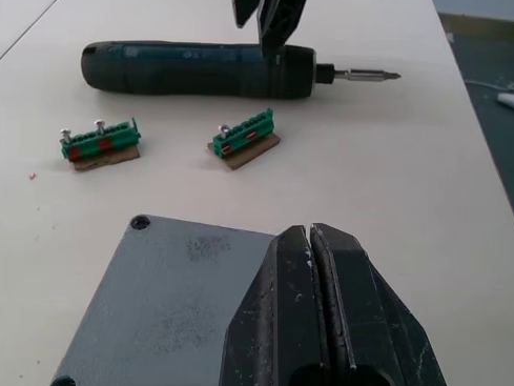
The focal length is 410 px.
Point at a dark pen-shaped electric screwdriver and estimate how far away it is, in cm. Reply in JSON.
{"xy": [115, 66], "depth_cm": 26.8}
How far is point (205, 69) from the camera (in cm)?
26.8
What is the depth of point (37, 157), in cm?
24.5
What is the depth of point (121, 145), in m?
0.248
